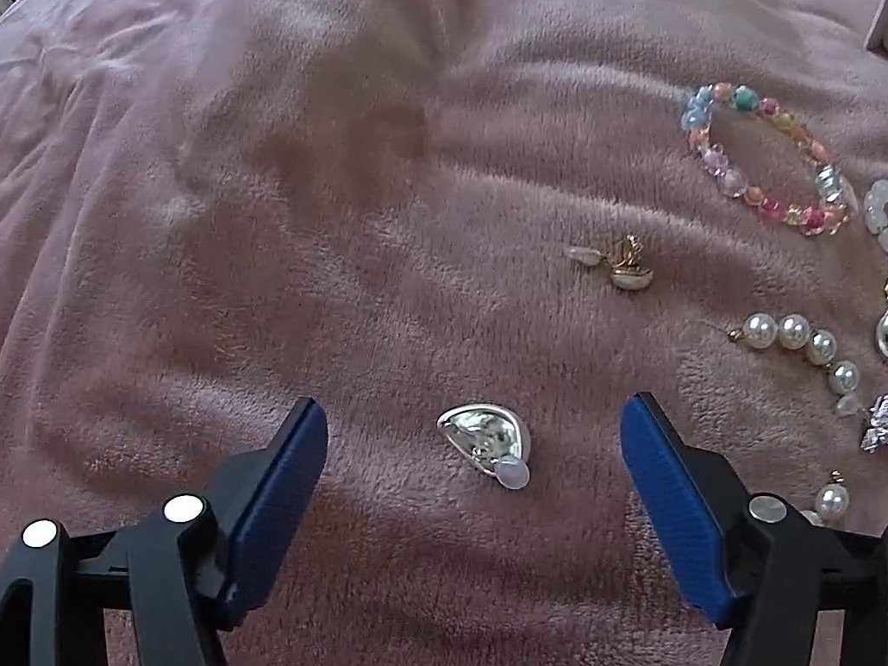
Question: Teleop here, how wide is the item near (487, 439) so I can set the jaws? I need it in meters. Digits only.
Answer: 0.018

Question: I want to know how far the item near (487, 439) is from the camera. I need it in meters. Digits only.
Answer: 0.138

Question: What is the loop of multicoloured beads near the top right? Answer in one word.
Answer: Bracelet

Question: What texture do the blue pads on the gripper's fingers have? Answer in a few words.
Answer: Fine ridges

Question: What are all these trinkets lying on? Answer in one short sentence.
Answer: They are lying on a soft, plush, dusty-pink blanket.

